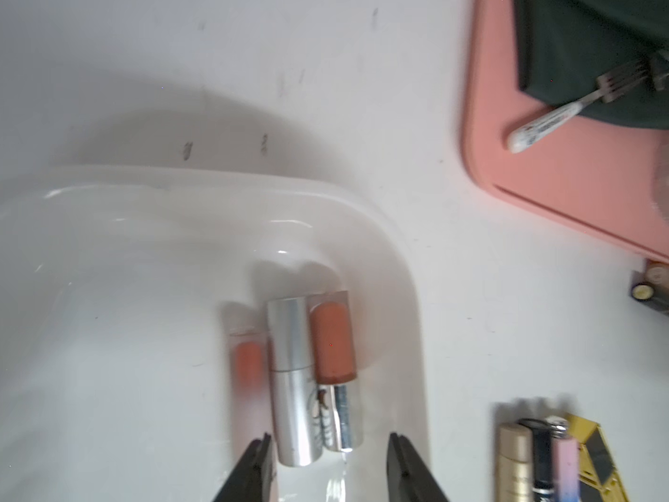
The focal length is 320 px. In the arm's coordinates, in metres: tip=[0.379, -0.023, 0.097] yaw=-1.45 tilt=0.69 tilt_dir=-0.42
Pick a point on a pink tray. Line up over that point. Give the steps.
Pink tray: at (584, 176)
Where the gripper would land: (280, 397)
Error right in the picture ≈ 0.266 m
Error up in the picture ≈ 0.143 m
Picture right, in the arm's axes = (cos(yaw), sin(yaw)) = (cos(-1.45), sin(-1.45)) = (0.121, -0.993)
Picture up, in the arm's axes = (-sin(yaw), cos(yaw)) = (0.993, 0.121)
Move = error right * picture right + error up * picture up = 0.266 * (0.121, -0.993) + 0.143 * (0.993, 0.121) = (0.174, -0.247) m
New position = tip + move = (0.379, -0.023) + (0.174, -0.247) = (0.553, -0.270) m
Length of the move = sqrt(0.174^2 + (-0.247)^2) = 0.302 m
Already lined up (within 0.02 m)? 0.302 >= 0.02, so no
